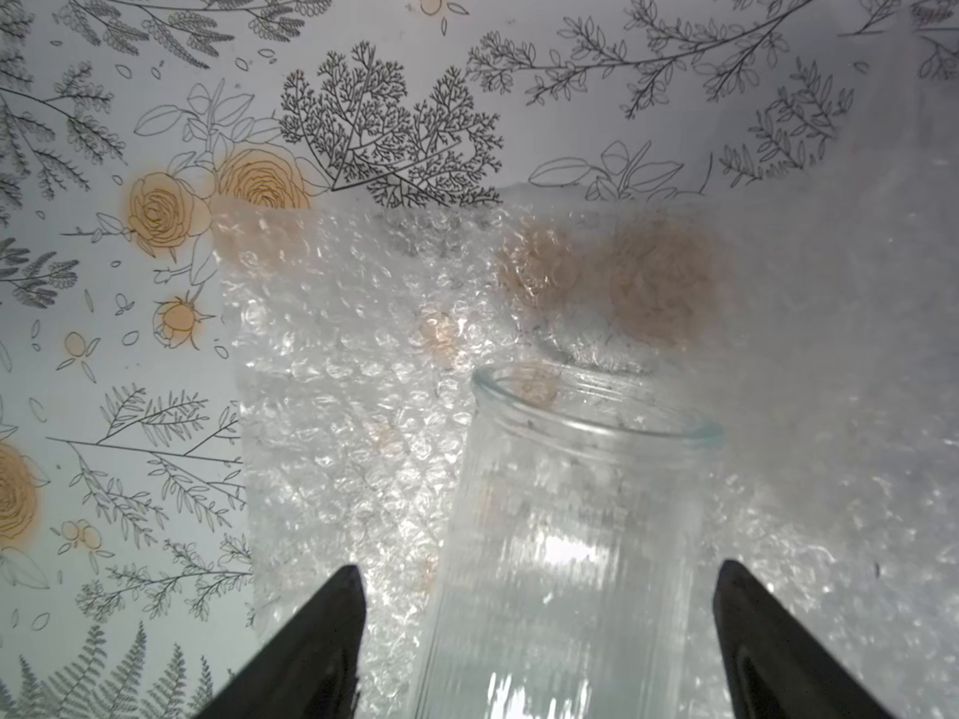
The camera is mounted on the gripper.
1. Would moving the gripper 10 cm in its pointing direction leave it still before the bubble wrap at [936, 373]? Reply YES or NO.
NO
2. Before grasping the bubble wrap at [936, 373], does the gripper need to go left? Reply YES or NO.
NO
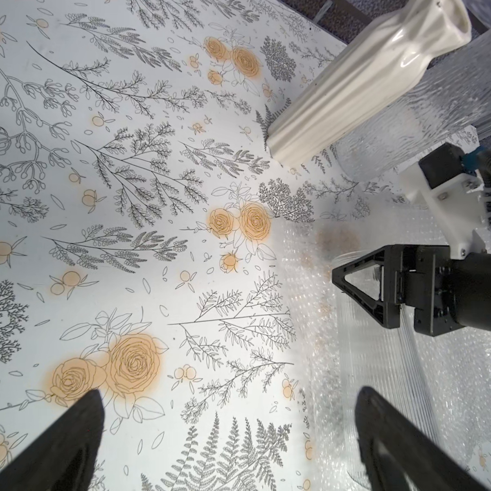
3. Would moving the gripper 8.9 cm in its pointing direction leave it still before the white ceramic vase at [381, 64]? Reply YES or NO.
YES
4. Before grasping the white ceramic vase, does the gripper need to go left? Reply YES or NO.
NO
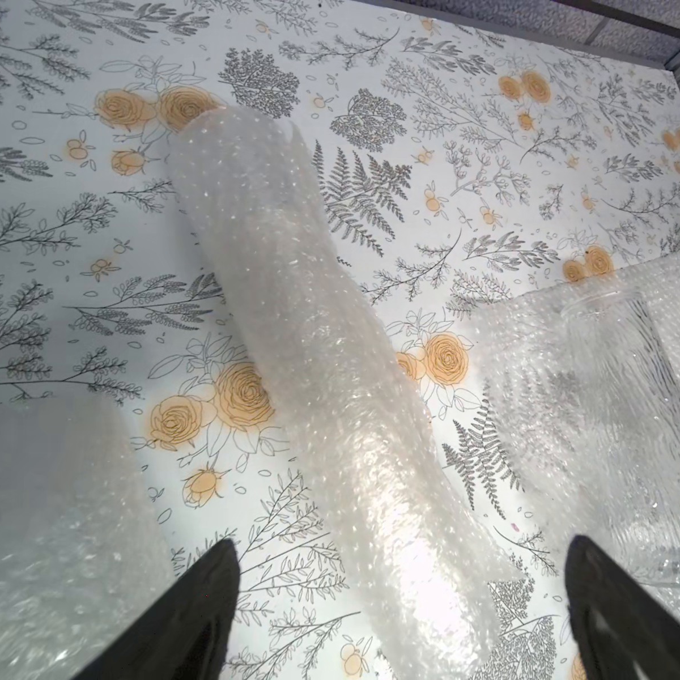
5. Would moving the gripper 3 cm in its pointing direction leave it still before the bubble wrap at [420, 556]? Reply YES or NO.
YES
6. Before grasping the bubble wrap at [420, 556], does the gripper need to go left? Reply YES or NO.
NO
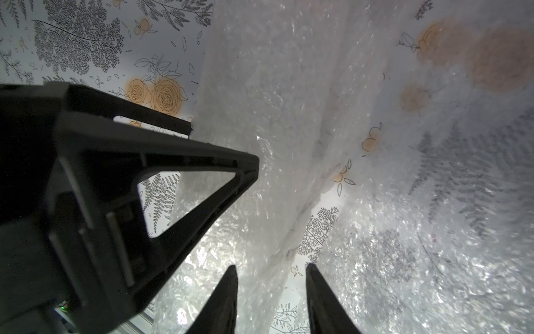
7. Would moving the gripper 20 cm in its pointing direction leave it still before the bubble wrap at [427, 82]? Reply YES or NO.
NO
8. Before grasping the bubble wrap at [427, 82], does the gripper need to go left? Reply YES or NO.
NO
